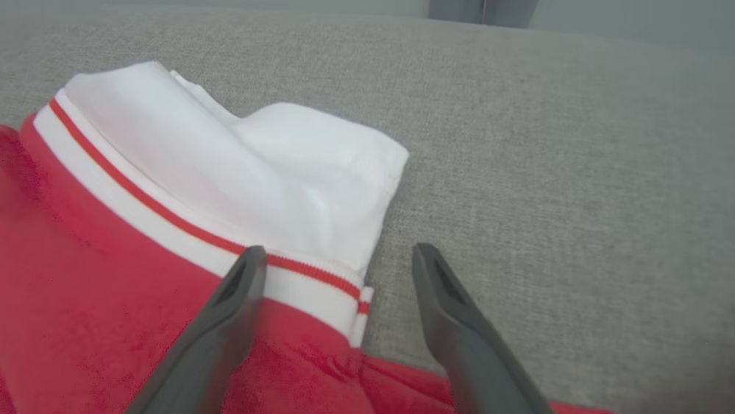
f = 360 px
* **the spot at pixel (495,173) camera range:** 11.6 centimetres
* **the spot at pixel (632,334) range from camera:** 9.4 centimetres
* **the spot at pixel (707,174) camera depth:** 11.3 centimetres
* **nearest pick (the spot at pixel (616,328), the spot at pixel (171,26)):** the spot at pixel (616,328)
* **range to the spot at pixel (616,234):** 10.6 centimetres
